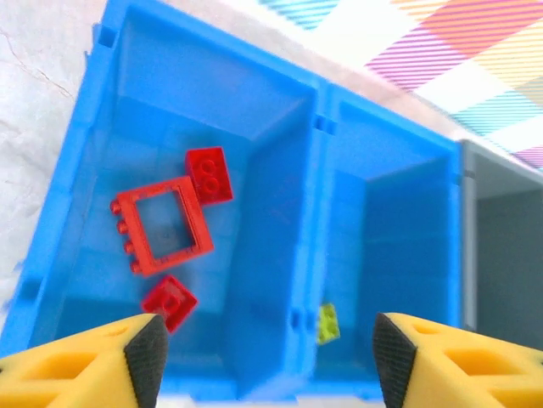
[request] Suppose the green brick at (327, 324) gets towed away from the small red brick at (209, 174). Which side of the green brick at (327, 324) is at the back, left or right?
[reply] left
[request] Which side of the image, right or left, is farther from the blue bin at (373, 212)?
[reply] left
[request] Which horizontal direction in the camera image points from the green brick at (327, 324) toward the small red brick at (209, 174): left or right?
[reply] left
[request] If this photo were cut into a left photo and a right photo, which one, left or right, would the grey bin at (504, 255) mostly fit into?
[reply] right
